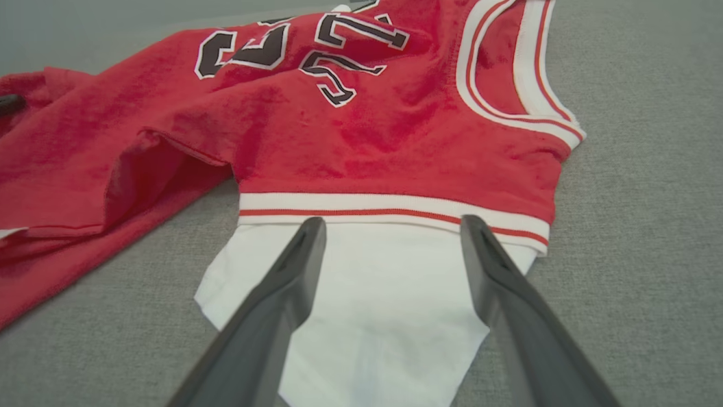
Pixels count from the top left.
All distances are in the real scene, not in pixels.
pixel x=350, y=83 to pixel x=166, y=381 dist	19.9cm
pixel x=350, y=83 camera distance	23.0cm
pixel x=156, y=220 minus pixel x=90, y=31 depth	-56.0cm
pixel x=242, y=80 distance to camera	22.8cm
